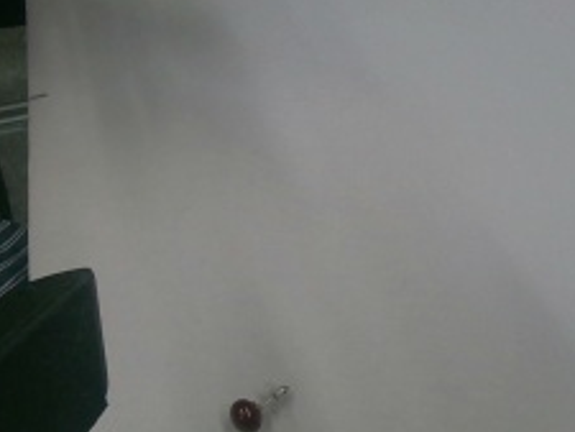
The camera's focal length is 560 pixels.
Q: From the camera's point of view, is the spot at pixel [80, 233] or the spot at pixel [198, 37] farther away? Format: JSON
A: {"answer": "spot at pixel [198, 37]"}
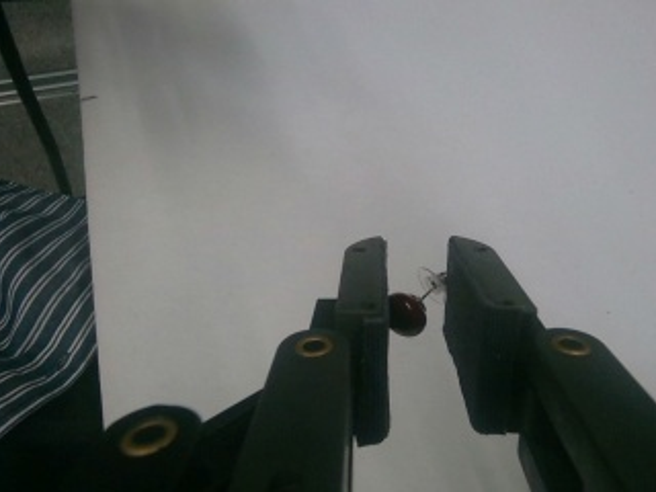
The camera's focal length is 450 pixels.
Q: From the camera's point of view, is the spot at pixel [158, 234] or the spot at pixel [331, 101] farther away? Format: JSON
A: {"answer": "spot at pixel [331, 101]"}
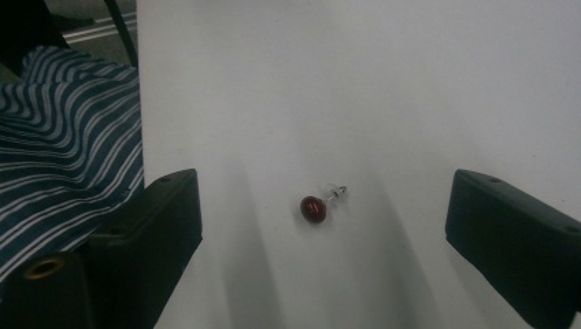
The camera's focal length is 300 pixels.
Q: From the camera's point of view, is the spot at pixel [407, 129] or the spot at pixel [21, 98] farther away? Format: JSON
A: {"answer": "spot at pixel [21, 98]"}
